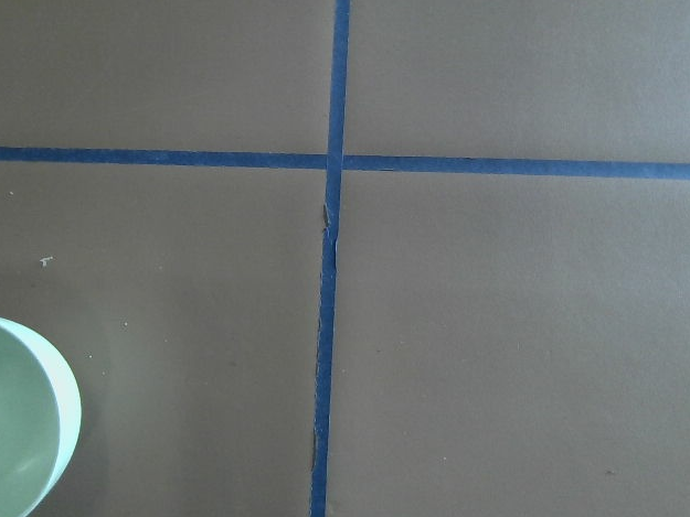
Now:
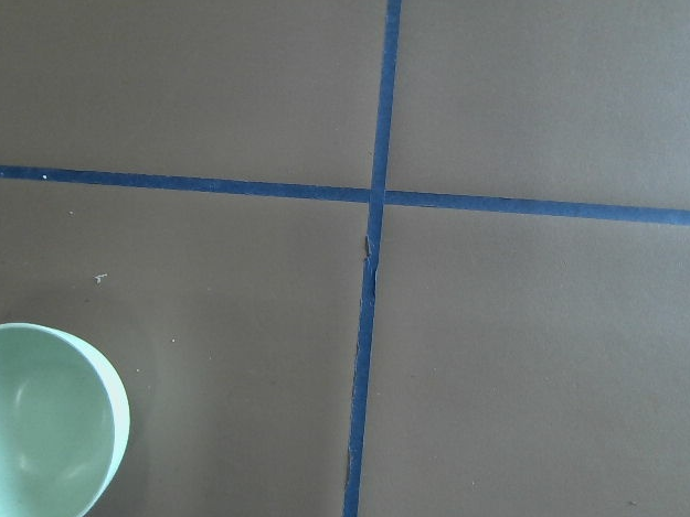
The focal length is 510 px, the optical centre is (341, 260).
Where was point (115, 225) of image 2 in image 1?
[58, 204]
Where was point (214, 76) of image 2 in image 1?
[155, 39]
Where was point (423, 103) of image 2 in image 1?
[379, 59]
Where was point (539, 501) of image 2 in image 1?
[514, 474]
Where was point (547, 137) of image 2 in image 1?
[512, 90]
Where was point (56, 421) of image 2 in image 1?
[8, 413]
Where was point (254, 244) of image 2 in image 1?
[206, 218]
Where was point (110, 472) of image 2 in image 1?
[58, 466]
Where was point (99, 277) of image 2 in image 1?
[45, 260]
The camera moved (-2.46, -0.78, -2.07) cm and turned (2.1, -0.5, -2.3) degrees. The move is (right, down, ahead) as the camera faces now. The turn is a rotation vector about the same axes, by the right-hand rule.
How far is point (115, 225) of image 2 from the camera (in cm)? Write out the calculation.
In image 1: (58, 204)
Lens distortion: small
Without the rotation = (58, 204) rotated by (-2.1, 0.5, 2.3) degrees = (67, 212)
Parallax in x = 67 − 115 = -48 px
Pixels from centre = 67 − 341 = -274 px
Depth = (focal length × move right − pixels from centre × move ahead) ÷ parallax = (510 × (-2.46) − (-274) × (-2.07)) ÷ (-48) = (-1254.6 − 567.18) ÷ (-48) = -1821.78 ÷ (-48) = 38.0 cm
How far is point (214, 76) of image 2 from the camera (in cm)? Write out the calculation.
In image 1: (155, 39)
Lens distortion: small
Without the rotation = (155, 39) rotated by (-2.1, 0.5, 2.3) degrees = (171, 54)
Parallax in x = 171 − 214 = -43 px
Pixels from centre = 171 − 341 = -170 px
Depth = (focal length × move right − pixels from centre × move ahead) ÷ parallax = (510 × (-2.46) − (-170) × (-2.07)) ÷ (-43) = (-1254.6 − 351.9) ÷ (-43) = -1606.5 ÷ (-43) = 37.4 cm
